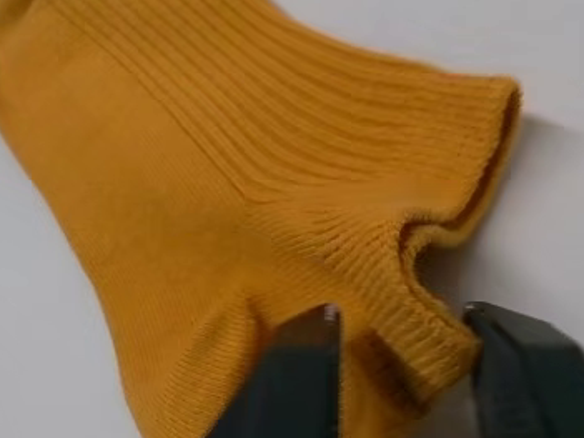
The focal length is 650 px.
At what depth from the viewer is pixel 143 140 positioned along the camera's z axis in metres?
0.161

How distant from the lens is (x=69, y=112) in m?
0.185

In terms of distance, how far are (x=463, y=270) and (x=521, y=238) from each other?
0.011m

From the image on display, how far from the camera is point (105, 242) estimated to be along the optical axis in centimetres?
15.8

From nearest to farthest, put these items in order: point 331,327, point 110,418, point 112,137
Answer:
point 331,327 < point 110,418 < point 112,137

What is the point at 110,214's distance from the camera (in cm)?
16.0

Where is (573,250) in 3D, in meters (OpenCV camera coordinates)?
(0.045, 0.005, 0.100)

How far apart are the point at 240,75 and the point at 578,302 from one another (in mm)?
95

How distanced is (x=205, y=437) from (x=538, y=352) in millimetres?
41

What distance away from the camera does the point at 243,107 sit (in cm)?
15.1

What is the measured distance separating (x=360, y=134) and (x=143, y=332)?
6.1 centimetres

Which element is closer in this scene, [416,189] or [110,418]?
[416,189]

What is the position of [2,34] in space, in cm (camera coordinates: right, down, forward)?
(-9.1, -5.8, 21.6)

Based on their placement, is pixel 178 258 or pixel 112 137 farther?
pixel 112 137

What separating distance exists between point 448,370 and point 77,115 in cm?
13.0

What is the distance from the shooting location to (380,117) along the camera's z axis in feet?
0.415

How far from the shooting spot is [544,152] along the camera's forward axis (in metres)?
0.111

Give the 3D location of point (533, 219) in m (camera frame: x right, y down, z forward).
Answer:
(0.040, 0.000, 0.106)

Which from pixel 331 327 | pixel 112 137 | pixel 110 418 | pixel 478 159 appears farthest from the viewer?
pixel 112 137

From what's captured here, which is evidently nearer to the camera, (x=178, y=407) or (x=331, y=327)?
(x=331, y=327)

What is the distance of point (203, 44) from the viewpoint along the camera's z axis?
17.0 centimetres

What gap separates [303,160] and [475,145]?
0.037 metres

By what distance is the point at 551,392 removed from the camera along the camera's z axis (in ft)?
0.226
